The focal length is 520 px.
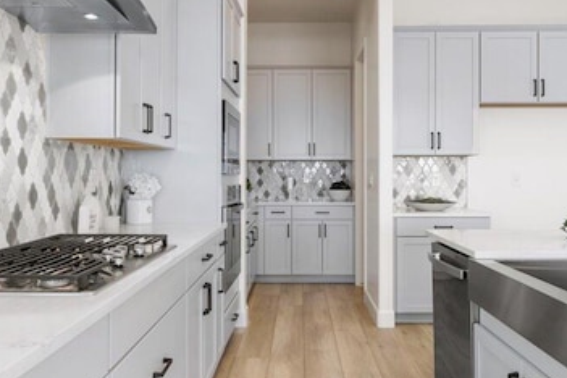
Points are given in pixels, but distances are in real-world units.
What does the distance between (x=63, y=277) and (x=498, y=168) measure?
169 inches

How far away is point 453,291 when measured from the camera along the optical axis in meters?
2.26

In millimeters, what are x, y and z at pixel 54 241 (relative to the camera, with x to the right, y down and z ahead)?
(-926, 210, 2125)

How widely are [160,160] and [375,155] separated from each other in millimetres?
1846

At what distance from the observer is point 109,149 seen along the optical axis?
310cm

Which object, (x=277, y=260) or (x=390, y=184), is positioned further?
(x=277, y=260)

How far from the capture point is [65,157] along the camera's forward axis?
252 cm

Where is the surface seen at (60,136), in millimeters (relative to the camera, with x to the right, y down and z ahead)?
(-992, -236, 2329)

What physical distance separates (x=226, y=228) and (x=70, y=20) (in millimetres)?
1621

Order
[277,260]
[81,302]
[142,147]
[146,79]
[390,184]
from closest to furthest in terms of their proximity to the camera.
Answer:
[81,302], [146,79], [142,147], [390,184], [277,260]

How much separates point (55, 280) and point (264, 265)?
14.6 feet

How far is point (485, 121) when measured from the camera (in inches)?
187

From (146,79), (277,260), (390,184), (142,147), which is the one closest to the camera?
(146,79)

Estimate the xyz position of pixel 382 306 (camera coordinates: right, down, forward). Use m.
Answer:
(0.78, 0.92, 4.13)

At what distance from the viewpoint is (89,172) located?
9.17 ft

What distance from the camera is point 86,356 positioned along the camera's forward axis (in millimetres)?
1139

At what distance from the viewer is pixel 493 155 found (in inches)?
188

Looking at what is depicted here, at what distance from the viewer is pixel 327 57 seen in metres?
6.06

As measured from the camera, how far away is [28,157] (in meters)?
2.18

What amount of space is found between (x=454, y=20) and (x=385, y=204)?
1.94 meters

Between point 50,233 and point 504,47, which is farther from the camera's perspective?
point 504,47

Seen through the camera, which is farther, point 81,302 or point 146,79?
point 146,79

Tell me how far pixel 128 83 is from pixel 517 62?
3417mm
